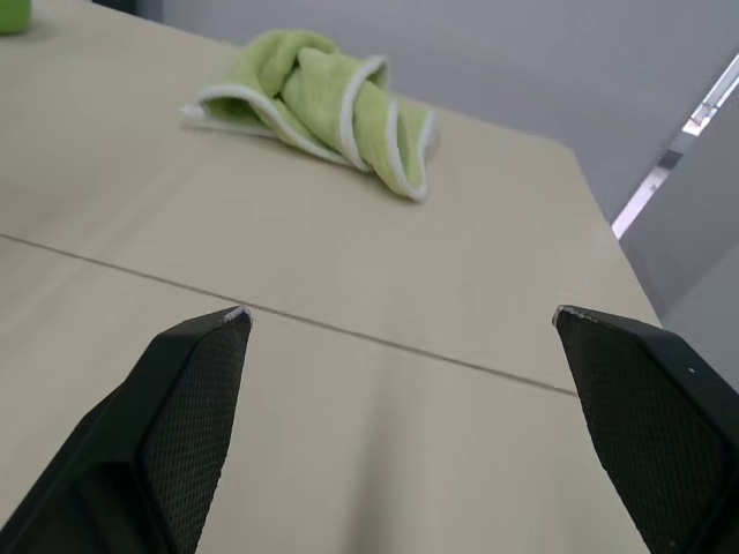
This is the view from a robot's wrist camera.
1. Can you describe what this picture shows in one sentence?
A crumpled light green cloth with white edging lies on a pale beige tabletop, with two black gripper fingers in the foreground and part of a green object at the upper left edge.
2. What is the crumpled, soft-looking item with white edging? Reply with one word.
Cloth
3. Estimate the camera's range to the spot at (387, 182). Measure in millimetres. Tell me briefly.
About 351 millimeters.
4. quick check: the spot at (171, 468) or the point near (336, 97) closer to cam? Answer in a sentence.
The spot at (171, 468) is nearer the lens.
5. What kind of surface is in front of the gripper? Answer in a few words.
A pale beige tabletop
